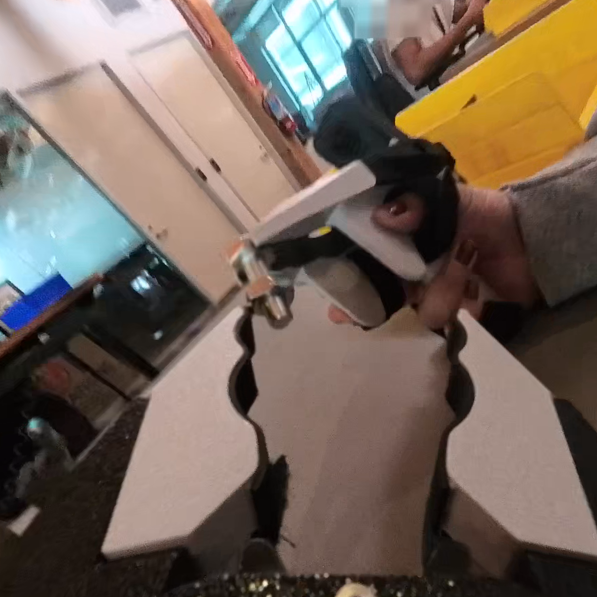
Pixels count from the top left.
How far off is the spot at [63, 578] from whoever took this picture?
Answer:
Somewhere near 6 centimeters.
what is distance between the spot at [6, 314] and the spot at [264, 105]
Answer:
Around 265 centimeters, point to point.
What depth would a depth sensor at the camera report for the spot at [466, 166]?
Answer:
I'd estimate 30 centimeters.
Say the depth of the spot at [264, 105].
Answer:
Approximately 359 centimeters.
What's the spatial distance between the spot at [466, 166] and the spot at [63, 578]?
Answer:
Roughly 33 centimeters.
I need the actual distance from the spot at [451, 436] to the spot at [7, 126], not the on-screen one.
Answer:
About 461 centimeters.
How far back from the lens is the spot at [6, 314]?
Answer:
I'd estimate 184 centimeters.
